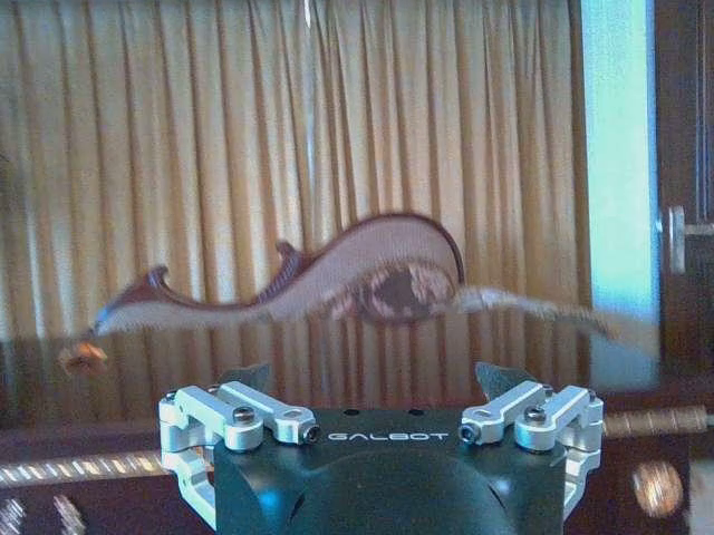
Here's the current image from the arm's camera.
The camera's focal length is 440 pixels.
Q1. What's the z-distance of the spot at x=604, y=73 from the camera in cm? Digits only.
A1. 201

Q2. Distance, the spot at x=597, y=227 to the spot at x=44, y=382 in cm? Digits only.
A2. 229

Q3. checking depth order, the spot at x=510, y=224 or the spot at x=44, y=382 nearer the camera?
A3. spot at x=44, y=382

